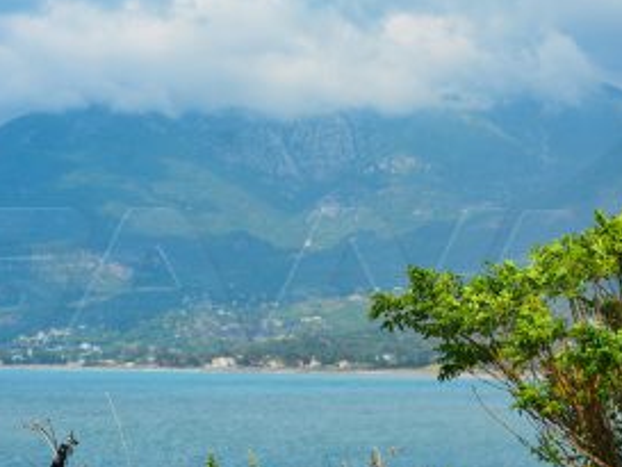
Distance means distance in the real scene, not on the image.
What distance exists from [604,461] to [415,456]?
6187 cm

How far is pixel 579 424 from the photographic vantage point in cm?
932

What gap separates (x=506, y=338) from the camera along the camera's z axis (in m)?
9.70

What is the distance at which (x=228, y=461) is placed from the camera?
6452 centimetres

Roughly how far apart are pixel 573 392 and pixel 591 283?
96 cm

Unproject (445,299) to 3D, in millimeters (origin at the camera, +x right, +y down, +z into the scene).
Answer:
(997, 492, 9821)

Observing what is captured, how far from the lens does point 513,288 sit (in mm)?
9925

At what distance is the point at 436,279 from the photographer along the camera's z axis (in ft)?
33.0

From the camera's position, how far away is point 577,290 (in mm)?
9649

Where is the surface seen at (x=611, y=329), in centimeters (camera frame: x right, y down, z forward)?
(213, 68, 939)

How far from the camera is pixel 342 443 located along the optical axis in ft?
256

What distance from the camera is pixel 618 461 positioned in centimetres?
922

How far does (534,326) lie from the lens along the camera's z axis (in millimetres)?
9003

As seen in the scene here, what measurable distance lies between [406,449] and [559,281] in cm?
6659

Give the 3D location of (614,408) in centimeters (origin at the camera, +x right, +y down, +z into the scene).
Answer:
(213, 124, 932)

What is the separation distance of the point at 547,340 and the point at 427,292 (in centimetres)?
125

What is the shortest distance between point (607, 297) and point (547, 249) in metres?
0.63

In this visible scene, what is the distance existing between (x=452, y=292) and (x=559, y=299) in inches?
31.4
